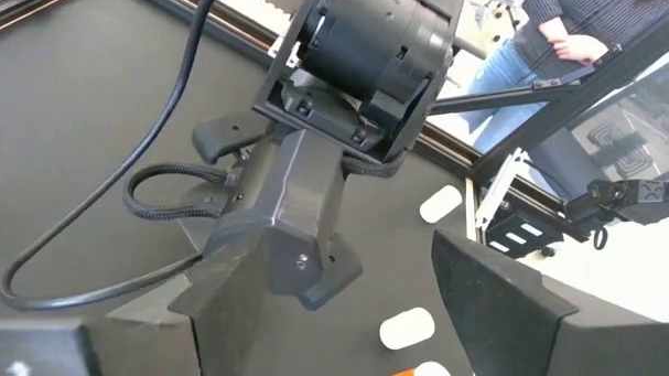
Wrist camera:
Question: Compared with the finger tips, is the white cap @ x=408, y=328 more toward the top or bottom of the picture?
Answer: bottom

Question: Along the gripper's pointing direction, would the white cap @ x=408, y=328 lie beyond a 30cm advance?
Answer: nope

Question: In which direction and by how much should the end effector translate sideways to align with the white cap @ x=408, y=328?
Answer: 8.4cm to the right

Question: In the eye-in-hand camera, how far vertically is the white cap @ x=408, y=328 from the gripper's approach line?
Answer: 22.3cm down

